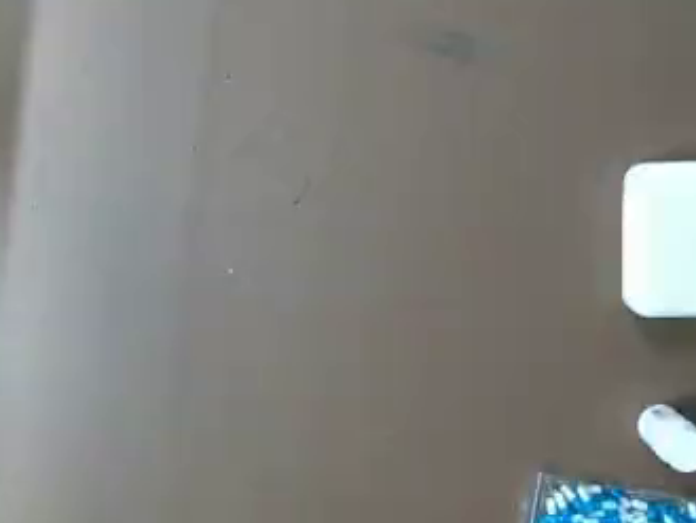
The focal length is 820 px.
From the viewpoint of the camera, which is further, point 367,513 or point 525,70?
point 367,513

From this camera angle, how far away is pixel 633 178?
0.582 metres

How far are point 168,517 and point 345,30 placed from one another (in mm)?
392

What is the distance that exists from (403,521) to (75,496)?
0.256 metres

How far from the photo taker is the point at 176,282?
0.609m

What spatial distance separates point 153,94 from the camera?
59.0 centimetres

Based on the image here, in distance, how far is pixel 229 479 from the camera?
0.629 meters

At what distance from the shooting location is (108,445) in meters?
0.626

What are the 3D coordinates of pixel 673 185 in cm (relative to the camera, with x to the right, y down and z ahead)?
(22.3, -5.2, 56.7)

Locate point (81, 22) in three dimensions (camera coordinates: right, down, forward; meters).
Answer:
(-0.192, -0.172, 0.583)

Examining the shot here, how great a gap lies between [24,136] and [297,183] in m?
0.203

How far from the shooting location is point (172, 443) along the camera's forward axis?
625 millimetres

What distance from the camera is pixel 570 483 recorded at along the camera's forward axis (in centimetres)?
62.4

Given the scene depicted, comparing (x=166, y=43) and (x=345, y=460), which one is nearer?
(x=166, y=43)

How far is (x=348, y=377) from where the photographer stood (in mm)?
618

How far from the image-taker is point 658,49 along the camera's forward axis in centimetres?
58.5

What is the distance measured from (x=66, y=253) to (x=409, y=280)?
0.256m

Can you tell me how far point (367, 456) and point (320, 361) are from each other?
0.083m

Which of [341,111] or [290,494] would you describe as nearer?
[341,111]

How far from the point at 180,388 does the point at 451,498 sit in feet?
0.734

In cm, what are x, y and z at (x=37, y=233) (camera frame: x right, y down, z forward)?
(-23.2, -2.0, 60.4)
